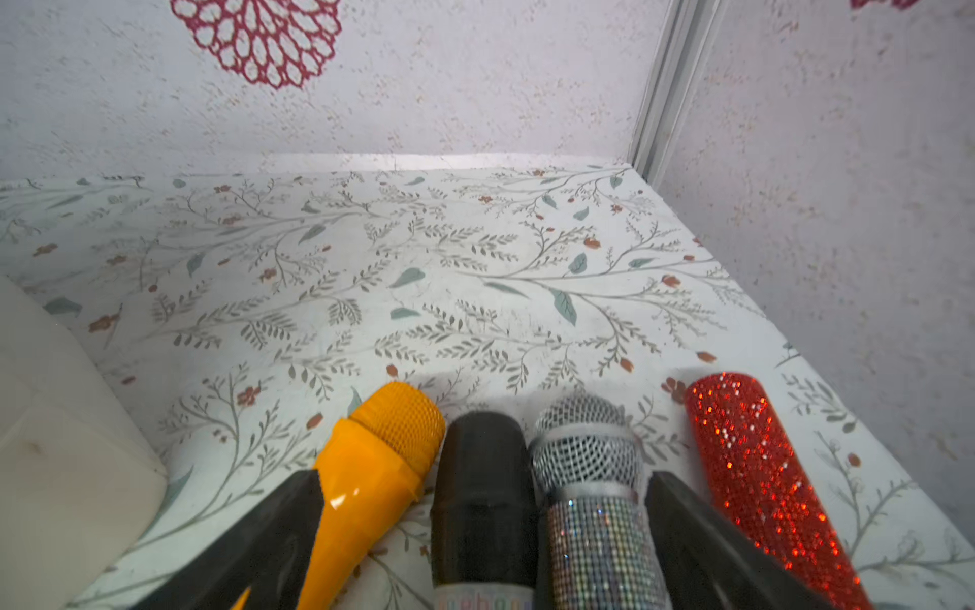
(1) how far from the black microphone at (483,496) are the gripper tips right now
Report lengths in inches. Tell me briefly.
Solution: Estimated at 1.9 inches.
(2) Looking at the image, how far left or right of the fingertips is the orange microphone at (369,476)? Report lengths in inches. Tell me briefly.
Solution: It's 1.9 inches to the left.
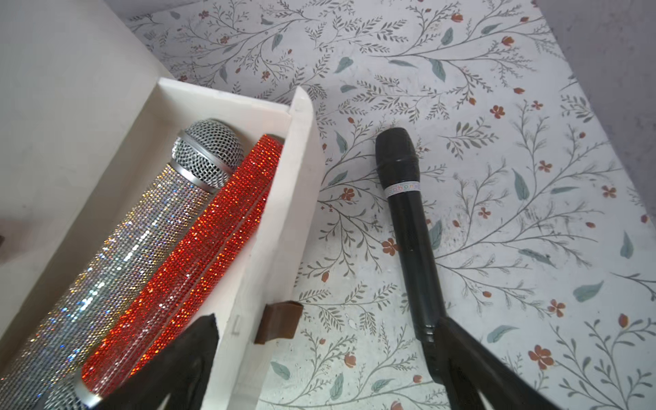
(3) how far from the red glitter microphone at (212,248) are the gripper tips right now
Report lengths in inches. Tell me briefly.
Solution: Estimated at 4.2 inches.
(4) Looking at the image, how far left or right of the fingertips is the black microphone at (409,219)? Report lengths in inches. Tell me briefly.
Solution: It's 3.3 inches to the right.
